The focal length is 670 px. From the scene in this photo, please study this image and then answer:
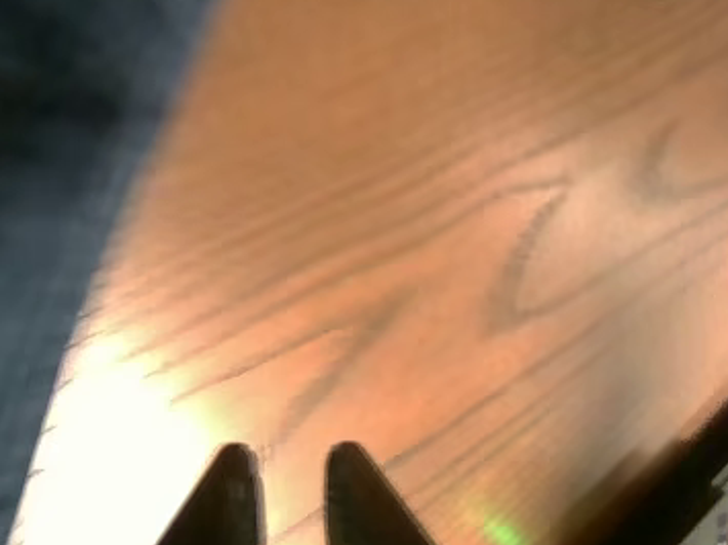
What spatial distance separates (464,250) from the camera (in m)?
0.24

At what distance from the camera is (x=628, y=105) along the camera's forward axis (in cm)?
27.4

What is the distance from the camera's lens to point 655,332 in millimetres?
341

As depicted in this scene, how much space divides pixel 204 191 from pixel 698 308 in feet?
0.95

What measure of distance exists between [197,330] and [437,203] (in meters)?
0.09

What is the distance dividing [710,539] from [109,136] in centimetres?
38.2

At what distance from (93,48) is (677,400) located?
34.9cm

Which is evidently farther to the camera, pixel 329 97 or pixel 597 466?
pixel 597 466

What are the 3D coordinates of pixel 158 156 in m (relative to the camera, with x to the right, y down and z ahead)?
(-0.050, -0.028, 0.158)

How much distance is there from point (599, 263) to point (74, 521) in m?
0.23

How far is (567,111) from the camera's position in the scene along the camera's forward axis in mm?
251

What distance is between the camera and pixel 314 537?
0.758 feet

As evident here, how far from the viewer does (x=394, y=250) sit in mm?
216

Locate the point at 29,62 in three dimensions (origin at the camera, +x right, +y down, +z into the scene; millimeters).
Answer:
(-71, -45, 133)

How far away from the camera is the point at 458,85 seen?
0.21 m

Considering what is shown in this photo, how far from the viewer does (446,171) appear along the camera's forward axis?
0.22 metres

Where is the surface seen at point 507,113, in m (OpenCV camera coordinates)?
(0.048, -0.054, 0.231)

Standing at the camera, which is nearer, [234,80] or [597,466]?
[234,80]

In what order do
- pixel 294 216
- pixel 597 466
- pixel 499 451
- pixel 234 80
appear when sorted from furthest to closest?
pixel 597 466 > pixel 499 451 > pixel 294 216 > pixel 234 80

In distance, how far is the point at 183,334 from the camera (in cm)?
17.6

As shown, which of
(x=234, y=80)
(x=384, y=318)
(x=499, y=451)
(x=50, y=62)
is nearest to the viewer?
(x=50, y=62)

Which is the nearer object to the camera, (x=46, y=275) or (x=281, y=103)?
(x=46, y=275)

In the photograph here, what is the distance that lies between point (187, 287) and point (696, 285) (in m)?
0.28
